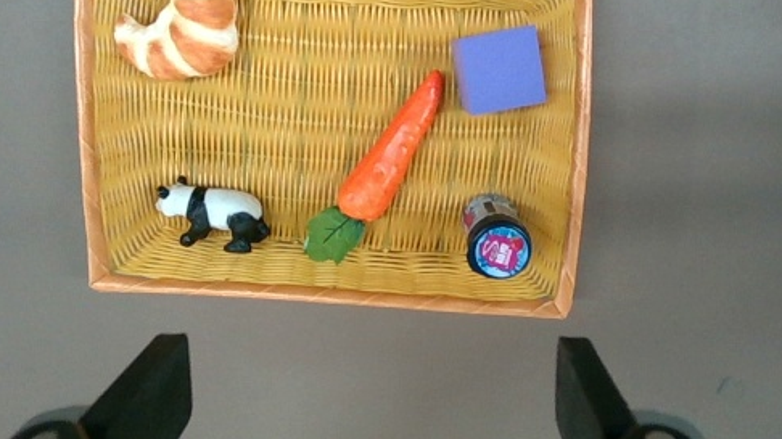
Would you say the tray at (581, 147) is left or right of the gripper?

right

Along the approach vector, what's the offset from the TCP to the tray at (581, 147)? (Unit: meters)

0.326

